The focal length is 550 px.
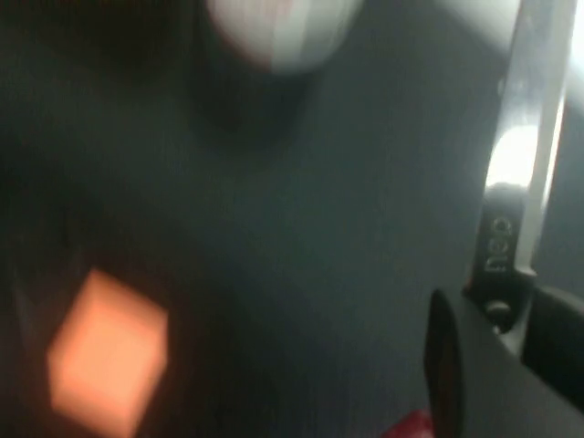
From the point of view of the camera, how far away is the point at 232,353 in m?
0.273

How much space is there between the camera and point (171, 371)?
0.262 meters

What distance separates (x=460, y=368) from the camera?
0.272ft

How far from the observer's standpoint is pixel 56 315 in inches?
10.00

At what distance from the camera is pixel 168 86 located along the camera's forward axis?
293 millimetres

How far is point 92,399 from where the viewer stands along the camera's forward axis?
0.804 ft

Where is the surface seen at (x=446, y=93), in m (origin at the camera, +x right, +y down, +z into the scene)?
(0.103, -0.083, 0.349)

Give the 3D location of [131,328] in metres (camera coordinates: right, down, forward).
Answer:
(-0.072, 0.049, 0.260)

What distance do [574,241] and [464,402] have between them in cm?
32.1

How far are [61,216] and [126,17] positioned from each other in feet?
0.372

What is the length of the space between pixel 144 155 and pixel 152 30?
71 mm

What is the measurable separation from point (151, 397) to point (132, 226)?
8.2 centimetres

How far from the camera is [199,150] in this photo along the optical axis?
0.292 meters

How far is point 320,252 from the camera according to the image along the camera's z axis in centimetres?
29.9

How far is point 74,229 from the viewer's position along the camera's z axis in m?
0.265

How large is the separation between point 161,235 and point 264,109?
9.3cm

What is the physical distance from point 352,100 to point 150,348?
17.8 cm

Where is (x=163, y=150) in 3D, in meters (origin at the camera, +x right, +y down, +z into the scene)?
(-0.063, -0.039, 0.286)
